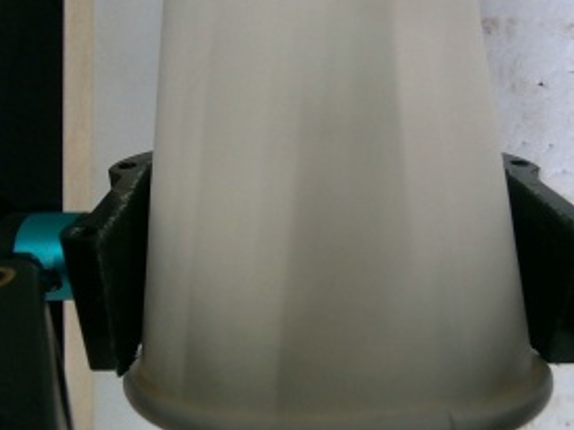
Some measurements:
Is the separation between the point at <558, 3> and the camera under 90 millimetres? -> No
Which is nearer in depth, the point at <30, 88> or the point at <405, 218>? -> Closer: the point at <405, 218>
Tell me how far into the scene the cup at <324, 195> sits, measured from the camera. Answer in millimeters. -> Roughly 67 millimetres.
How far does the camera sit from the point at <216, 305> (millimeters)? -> Depth: 69 millimetres.
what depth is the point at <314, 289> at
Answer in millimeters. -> Maybe 66 millimetres.
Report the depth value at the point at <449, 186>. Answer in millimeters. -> Roughly 73 millimetres.
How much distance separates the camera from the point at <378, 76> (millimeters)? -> Estimated at 71 millimetres.
